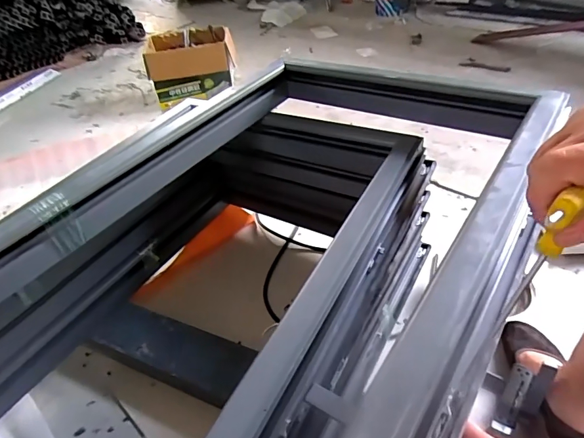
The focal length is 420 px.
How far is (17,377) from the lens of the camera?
71.4 cm

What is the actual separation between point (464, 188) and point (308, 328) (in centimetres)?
94.3

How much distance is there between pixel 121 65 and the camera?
2.193 m

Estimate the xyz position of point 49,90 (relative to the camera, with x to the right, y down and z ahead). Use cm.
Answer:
(-113.8, -60.5, 195.0)

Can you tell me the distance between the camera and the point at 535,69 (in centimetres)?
179.3

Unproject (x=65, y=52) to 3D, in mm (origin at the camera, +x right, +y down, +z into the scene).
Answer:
(-1267, -933, 2328)

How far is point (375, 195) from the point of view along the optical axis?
1.955 ft

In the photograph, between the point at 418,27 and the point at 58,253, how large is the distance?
2337 mm

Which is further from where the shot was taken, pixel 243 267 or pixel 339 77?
pixel 243 267

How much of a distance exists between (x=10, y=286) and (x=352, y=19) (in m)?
2.555

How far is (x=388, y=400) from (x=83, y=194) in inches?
18.82

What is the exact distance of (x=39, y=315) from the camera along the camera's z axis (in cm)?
72.0

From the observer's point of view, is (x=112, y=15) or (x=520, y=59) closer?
(x=520, y=59)

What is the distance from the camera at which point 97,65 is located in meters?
2.216

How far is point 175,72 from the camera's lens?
1644 mm

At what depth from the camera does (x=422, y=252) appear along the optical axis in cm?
91.3

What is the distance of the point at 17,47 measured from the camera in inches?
83.29

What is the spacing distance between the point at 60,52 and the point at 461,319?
262.9 centimetres

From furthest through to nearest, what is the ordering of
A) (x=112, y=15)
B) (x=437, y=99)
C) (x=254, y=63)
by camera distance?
1. (x=112, y=15)
2. (x=254, y=63)
3. (x=437, y=99)

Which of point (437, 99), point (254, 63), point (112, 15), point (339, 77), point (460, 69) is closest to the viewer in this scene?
point (437, 99)

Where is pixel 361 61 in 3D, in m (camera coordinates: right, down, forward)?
(0.352, -0.795, 2.092)

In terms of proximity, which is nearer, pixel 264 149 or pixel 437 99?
pixel 437 99

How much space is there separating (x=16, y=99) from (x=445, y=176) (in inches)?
72.85
